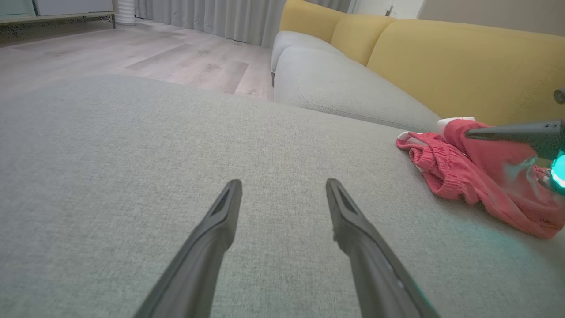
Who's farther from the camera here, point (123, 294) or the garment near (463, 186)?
the garment near (463, 186)

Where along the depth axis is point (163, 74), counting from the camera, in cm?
143.5 centimetres

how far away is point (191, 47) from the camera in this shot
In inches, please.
87.7 inches

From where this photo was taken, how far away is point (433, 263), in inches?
7.0 inches

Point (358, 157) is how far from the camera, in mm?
279 millimetres

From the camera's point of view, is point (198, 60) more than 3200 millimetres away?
no

